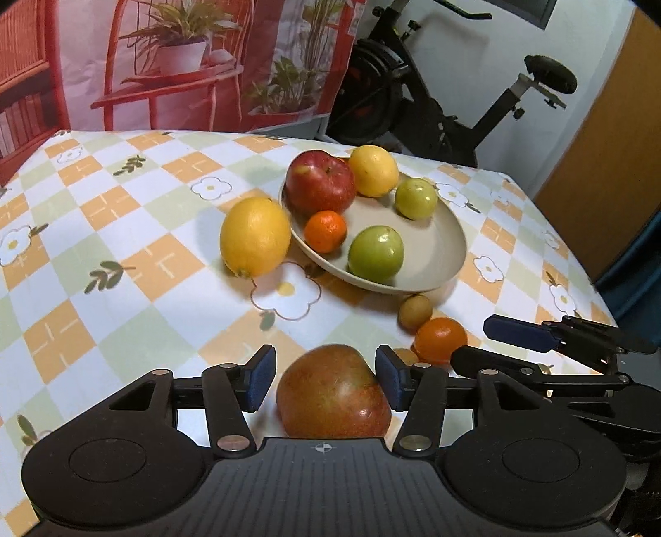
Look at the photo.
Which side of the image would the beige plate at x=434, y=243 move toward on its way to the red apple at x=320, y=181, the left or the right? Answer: left
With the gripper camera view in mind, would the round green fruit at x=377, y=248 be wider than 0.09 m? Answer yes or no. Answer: No
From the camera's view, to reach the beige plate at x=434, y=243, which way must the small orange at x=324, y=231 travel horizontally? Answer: right
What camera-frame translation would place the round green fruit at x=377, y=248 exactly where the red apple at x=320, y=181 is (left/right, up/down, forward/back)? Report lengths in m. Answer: 0.045 to the left, 0.059 up and 0.018 forward
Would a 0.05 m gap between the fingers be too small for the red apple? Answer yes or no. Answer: Yes
